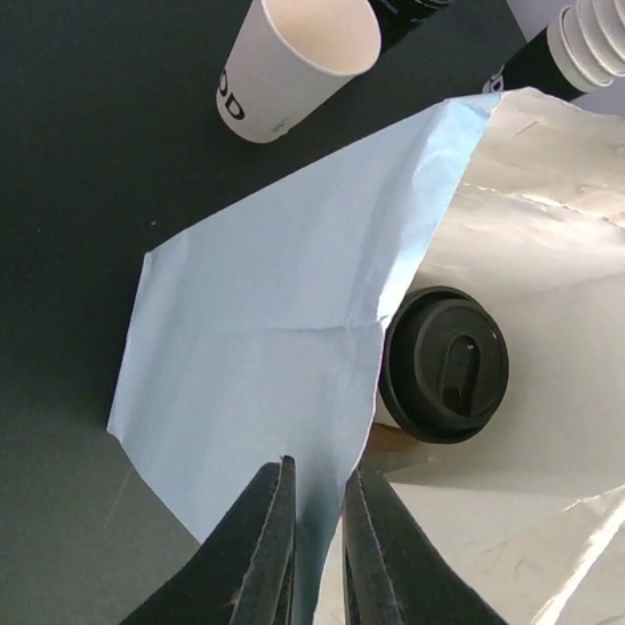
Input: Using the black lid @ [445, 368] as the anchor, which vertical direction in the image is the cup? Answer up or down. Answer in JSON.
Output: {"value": "up"}
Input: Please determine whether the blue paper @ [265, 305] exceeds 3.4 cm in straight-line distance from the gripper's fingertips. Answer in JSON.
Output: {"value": true}
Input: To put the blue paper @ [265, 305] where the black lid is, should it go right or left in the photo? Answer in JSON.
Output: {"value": "right"}
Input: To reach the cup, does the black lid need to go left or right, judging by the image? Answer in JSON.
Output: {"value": "left"}
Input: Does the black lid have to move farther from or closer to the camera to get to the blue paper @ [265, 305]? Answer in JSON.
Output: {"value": "closer"}
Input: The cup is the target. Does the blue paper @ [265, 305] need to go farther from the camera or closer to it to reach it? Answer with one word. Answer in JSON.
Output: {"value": "farther"}
